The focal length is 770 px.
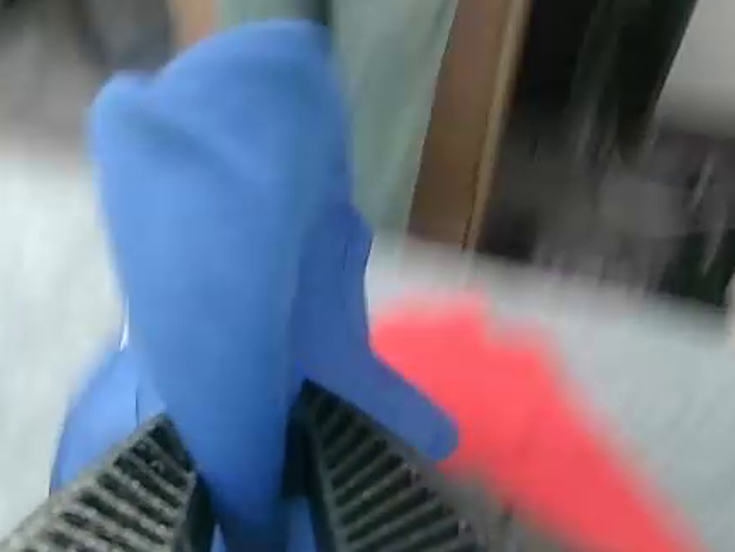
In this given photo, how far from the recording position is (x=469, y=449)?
0.44 m

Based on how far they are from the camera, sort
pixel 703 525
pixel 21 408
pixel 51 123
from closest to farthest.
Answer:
pixel 703 525 < pixel 21 408 < pixel 51 123

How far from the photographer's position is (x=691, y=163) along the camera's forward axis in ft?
5.86

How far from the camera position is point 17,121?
76.11 inches

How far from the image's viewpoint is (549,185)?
5.765 feet

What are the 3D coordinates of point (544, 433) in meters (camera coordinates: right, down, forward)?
(0.100, 0.090, 0.445)

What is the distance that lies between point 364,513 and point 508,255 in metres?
1.54

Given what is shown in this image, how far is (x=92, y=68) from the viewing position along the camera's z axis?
208.0 centimetres

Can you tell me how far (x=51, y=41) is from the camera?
2183mm

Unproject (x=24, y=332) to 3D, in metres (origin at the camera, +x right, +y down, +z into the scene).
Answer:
(-0.234, 0.038, 0.512)

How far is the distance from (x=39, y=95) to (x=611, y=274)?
4.902ft

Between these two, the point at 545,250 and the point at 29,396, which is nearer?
the point at 29,396

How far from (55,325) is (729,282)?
1333 mm

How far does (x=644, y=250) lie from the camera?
5.311 feet

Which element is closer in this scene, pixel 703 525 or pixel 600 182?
pixel 703 525

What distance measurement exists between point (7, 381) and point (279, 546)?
41.9cm

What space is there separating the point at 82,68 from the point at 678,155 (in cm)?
153.7

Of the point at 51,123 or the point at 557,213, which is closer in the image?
the point at 557,213

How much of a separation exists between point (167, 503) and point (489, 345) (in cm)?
40.4

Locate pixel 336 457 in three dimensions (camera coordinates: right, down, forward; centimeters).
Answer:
(-0.5, 2.7, 11.3)

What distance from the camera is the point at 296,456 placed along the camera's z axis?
0.12m

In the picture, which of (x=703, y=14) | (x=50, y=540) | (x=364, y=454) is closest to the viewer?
(x=50, y=540)

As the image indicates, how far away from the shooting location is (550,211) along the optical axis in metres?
1.70
